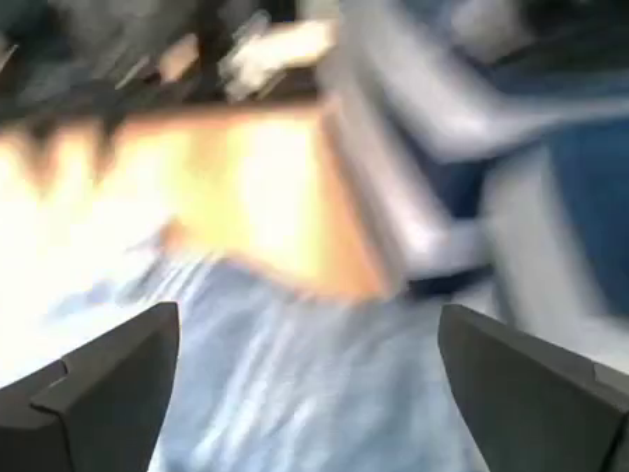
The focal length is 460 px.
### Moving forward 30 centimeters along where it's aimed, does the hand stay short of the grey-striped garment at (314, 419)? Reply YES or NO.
NO.

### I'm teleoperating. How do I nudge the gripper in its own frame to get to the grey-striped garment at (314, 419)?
1.7 centimeters to the right, 15.0 centimeters down and 14.0 centimeters forward.

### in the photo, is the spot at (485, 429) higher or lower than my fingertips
Lower.

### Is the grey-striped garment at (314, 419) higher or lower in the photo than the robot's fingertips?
Lower.

